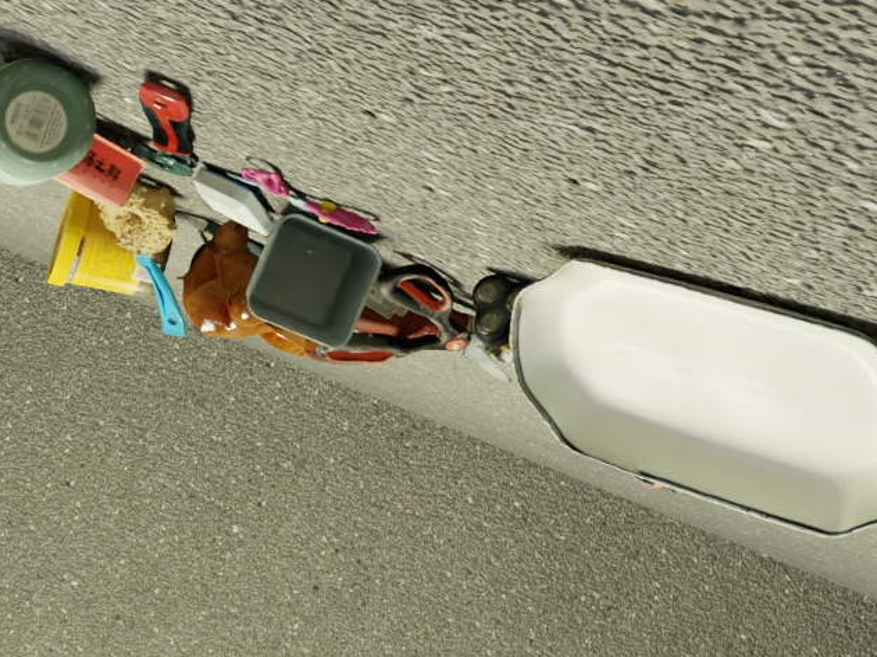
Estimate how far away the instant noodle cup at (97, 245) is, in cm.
137.5
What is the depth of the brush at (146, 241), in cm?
129.7
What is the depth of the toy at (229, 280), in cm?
125.9
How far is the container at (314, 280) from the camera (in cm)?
107.5
